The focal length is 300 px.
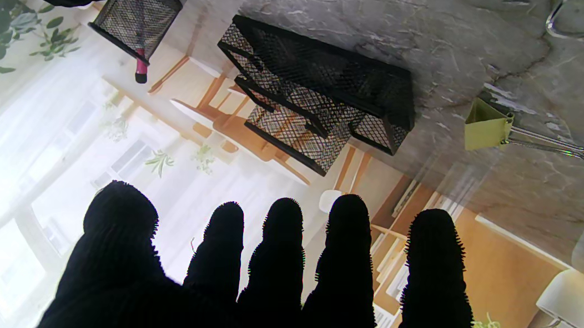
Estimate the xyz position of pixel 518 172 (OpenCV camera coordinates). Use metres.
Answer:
(0.211, 0.009, 0.297)

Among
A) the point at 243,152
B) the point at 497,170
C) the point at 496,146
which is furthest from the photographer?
the point at 243,152

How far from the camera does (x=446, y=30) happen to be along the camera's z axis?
186 millimetres

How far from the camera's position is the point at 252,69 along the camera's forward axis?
1.060 feet

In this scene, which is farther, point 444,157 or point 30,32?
point 30,32

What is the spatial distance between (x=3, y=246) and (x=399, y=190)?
0.855 metres

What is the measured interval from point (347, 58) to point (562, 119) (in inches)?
5.95

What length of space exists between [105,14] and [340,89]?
0.345 m

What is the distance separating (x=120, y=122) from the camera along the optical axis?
739mm

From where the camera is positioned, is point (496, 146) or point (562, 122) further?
point (496, 146)

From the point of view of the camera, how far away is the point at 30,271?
1.924ft

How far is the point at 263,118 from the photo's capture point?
0.350 metres

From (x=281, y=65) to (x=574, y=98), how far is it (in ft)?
0.755

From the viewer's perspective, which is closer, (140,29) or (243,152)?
(140,29)

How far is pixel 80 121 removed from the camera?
750 millimetres

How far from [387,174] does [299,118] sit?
1.002ft

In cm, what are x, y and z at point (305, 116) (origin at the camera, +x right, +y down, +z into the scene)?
(1.2, -4.6, 30.0)

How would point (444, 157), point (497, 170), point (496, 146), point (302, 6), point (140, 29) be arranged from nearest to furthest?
point (302, 6)
point (496, 146)
point (497, 170)
point (444, 157)
point (140, 29)

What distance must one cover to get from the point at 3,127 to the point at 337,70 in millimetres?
954

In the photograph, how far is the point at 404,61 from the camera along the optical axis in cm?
23.8

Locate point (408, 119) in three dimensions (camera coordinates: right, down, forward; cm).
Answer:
(11.4, -4.3, 31.0)

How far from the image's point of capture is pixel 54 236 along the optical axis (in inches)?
24.34

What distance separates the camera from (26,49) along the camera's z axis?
849mm
